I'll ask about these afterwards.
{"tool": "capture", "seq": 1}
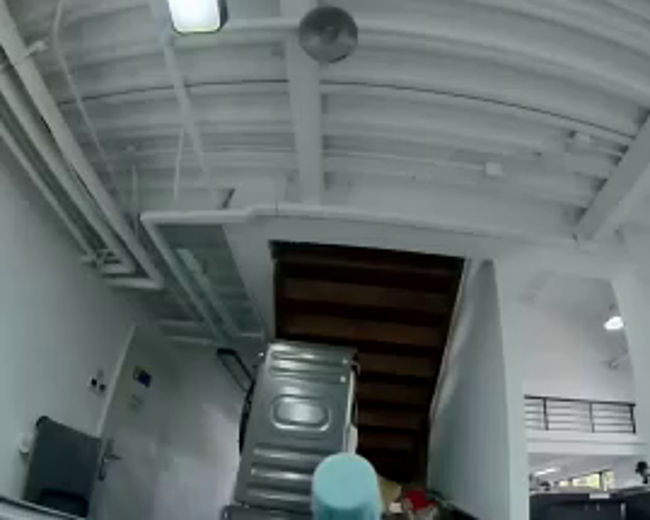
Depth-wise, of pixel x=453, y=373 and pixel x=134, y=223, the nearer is pixel x=134, y=223.
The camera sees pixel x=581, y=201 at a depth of 1.92 m.
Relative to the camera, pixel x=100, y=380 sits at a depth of 2.48 m.
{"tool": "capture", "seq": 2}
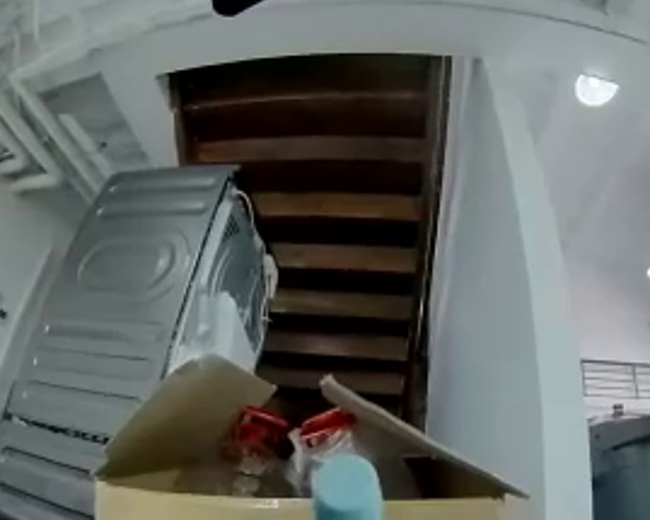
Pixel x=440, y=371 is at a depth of 1.86 m.
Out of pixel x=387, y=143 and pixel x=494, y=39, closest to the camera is pixel x=494, y=39.
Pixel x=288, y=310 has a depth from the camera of 2.04 m.
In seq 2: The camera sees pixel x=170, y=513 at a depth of 0.34 m.
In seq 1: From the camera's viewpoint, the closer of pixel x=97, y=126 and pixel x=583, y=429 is pixel x=97, y=126.
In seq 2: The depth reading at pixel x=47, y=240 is 2.39 m.
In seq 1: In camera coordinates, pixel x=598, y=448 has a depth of 5.46 m.
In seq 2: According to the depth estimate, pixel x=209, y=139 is 1.89 m from the camera.
